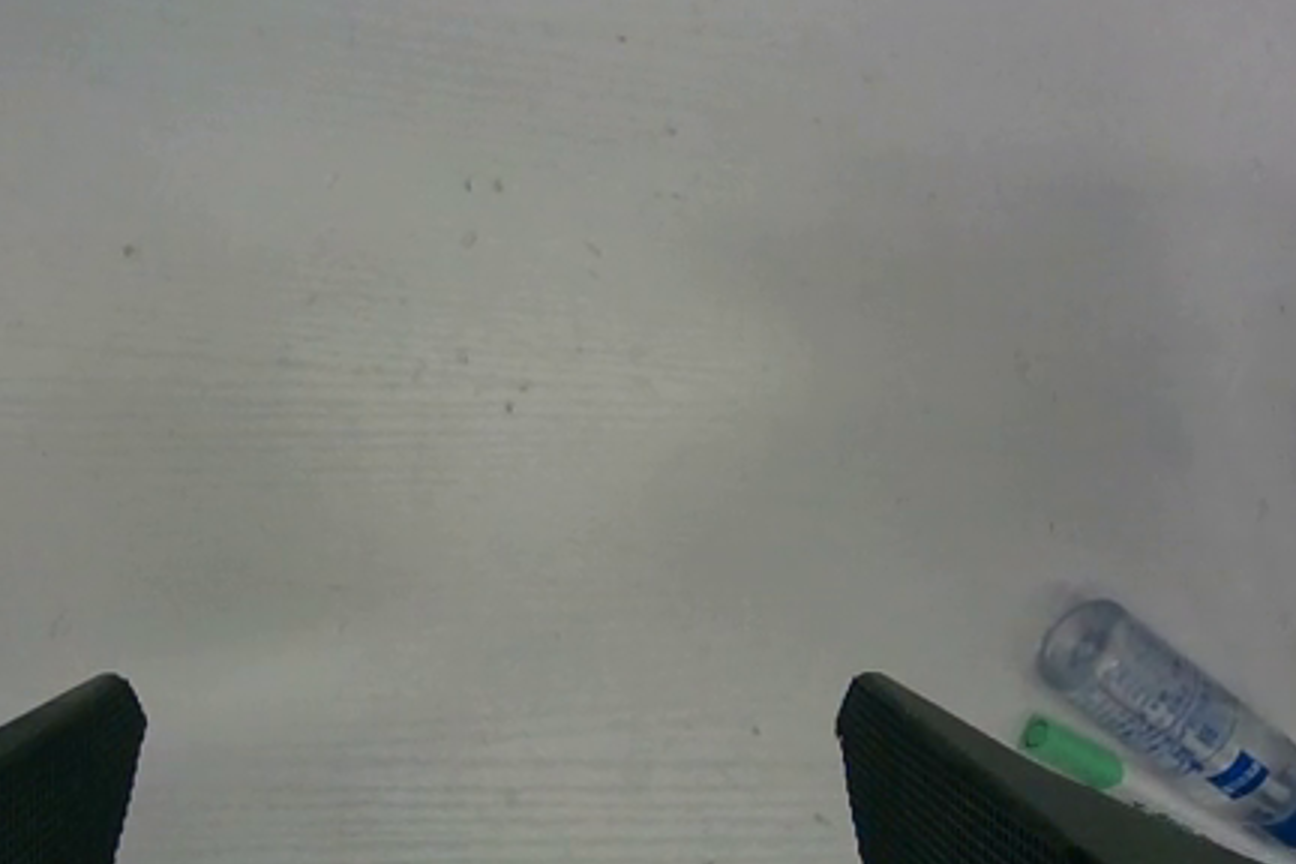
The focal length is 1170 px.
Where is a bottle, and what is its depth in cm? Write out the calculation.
Pixel: (1117, 673)
Edges: (1184, 779), (1242, 706)
Apparent span = √((1242 - 1184)² + (779 - 706)²) = 93 px
Physical span ≈ 2.8 cm
Distance from the camera = focal length · physical span / apparent span = 1170 · 2.8 / 93 = 35.2 cm
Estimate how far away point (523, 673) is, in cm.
31.4
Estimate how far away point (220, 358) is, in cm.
29.1
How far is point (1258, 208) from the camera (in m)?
0.38
